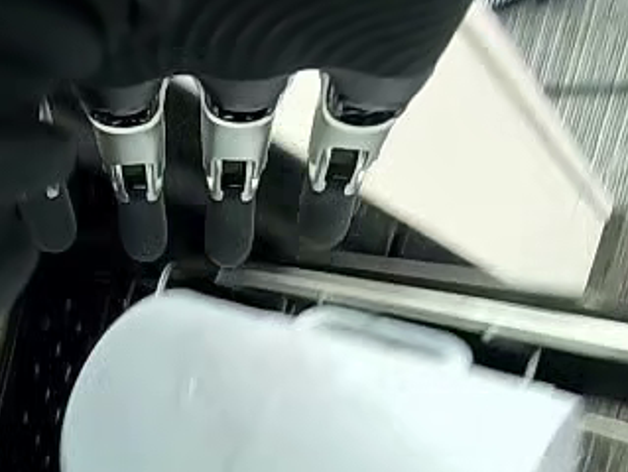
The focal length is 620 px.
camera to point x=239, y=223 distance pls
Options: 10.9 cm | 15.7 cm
15.7 cm
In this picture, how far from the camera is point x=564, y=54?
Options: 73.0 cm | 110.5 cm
73.0 cm
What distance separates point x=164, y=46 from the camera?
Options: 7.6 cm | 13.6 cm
7.6 cm
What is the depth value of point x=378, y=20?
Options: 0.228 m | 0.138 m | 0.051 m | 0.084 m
0.084 m
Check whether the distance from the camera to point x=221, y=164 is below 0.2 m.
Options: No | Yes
Yes
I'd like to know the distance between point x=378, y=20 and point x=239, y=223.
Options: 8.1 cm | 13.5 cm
8.1 cm
